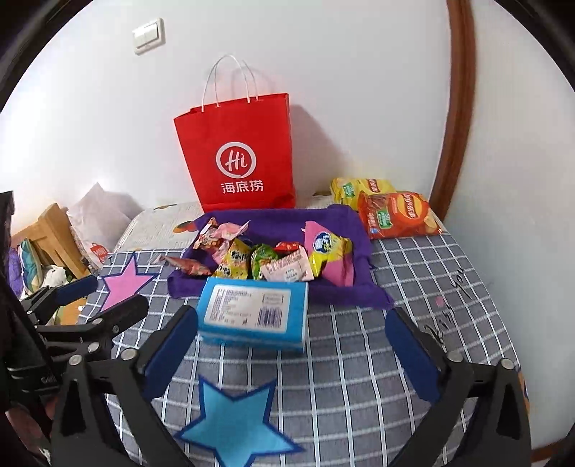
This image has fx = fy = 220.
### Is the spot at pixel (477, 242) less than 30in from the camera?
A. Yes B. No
A

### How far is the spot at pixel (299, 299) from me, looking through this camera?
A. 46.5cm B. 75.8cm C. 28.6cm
C

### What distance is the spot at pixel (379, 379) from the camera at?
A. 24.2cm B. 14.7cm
A

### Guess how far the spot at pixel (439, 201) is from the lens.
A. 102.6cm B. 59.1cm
B

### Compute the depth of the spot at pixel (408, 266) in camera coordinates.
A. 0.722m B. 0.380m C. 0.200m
B

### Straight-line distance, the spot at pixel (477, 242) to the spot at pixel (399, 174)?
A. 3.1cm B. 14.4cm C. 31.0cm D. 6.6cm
C

